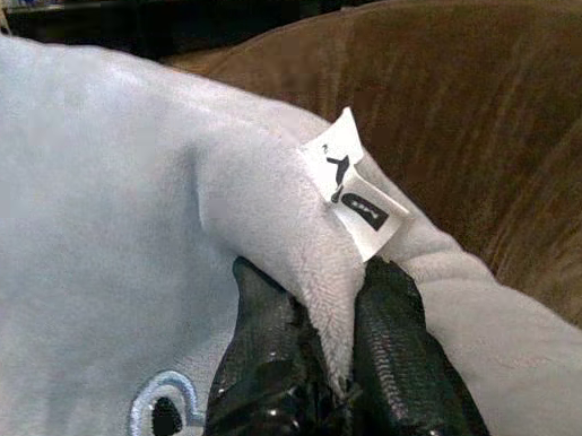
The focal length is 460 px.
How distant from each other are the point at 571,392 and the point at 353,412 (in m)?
0.046

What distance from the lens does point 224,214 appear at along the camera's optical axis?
0.298 ft

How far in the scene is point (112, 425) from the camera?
0.356 feet

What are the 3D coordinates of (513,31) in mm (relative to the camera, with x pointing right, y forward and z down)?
(275, 577, -231)

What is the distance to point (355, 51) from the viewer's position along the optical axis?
0.738 meters

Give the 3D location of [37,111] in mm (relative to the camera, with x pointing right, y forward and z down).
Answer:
(-91, 163, -38)

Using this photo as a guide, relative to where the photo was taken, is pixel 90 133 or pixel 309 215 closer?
pixel 309 215

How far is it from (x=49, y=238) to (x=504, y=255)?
48.7 centimetres

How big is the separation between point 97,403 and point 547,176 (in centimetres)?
48.4

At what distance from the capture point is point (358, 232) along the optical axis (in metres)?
0.079

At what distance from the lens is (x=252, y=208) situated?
0.084m

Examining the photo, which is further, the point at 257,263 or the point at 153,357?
the point at 153,357

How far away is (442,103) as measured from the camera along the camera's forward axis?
2.034 ft

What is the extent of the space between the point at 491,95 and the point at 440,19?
0.538 feet

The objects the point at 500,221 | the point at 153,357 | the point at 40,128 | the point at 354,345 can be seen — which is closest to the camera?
the point at 354,345

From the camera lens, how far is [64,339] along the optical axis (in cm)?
11.6

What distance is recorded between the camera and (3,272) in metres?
0.125

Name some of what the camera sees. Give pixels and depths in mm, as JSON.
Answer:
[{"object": "small white tag", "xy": [355, 185], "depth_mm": 82}]
